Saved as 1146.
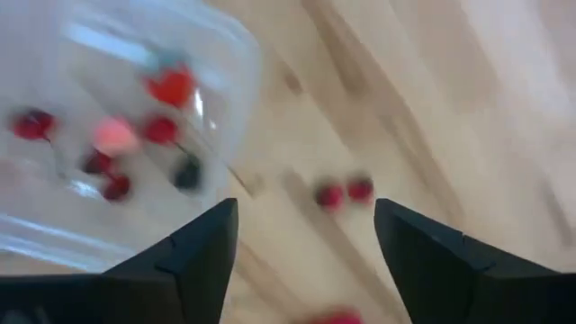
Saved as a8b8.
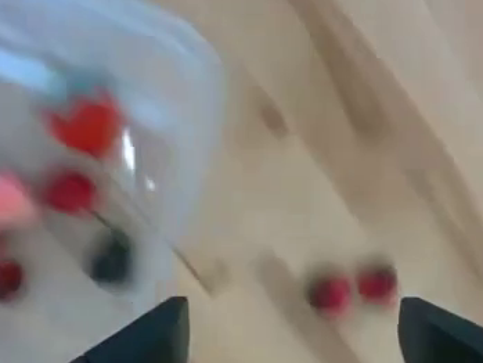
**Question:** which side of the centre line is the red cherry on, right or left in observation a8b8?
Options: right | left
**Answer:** left

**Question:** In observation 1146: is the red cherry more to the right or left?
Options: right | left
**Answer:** left

